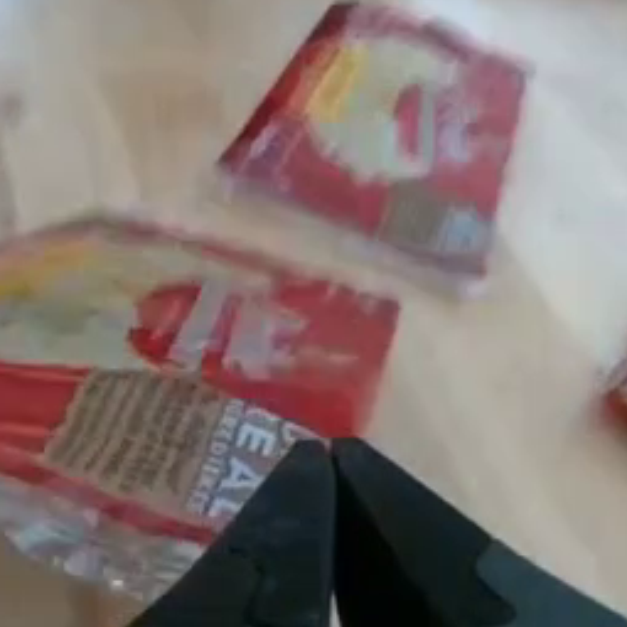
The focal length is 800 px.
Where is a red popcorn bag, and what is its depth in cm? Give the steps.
Pixel: (374, 143)
Edge pixels: (277, 81), (503, 176)
Span in the image = sqrt((503 - 277)**2 + (176 - 81)**2) = 245 px
Physical span ~ 10.1 cm
Distance = focal length * physical span / span in the image = 800 * 10.1 / 245 = 33.0 cm
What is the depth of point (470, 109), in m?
0.34
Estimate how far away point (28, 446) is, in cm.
12.4
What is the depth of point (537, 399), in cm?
26.4
